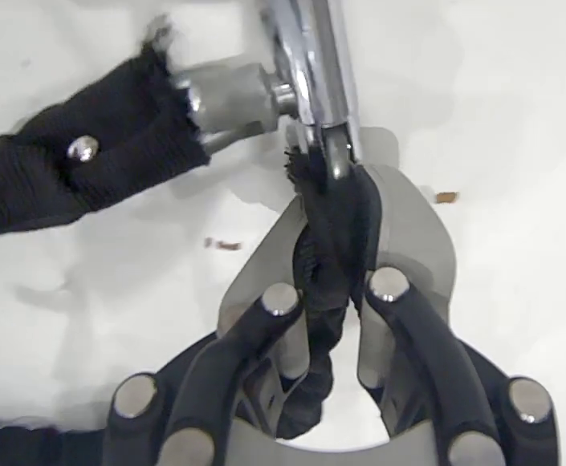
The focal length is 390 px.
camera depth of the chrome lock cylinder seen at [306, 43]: 79 millimeters
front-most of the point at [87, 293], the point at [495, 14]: the point at [495, 14]
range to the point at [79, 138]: 100 millimeters
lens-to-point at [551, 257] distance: 162 millimeters
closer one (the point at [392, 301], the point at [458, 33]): the point at [392, 301]
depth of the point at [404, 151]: 121 millimeters
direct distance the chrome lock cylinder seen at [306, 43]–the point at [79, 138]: 60 millimeters
